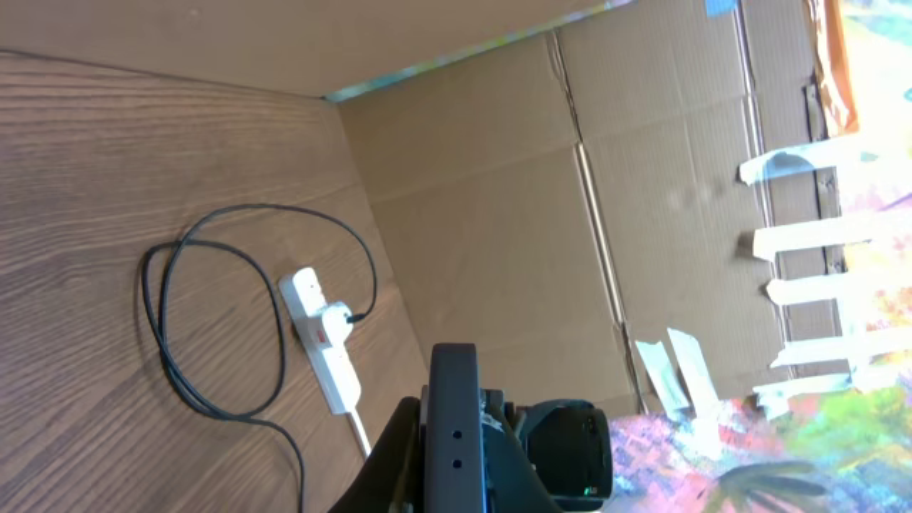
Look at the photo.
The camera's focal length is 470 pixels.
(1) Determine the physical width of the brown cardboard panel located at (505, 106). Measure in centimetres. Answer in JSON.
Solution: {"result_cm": 20.3}
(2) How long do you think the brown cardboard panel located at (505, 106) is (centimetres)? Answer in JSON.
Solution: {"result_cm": 42.6}
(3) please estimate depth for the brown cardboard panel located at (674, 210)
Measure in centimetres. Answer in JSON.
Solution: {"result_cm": 88.6}
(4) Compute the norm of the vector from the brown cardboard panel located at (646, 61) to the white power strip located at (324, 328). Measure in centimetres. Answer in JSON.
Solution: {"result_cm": 71.9}
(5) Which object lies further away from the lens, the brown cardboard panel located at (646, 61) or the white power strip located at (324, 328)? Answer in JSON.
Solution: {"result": "brown cardboard panel"}
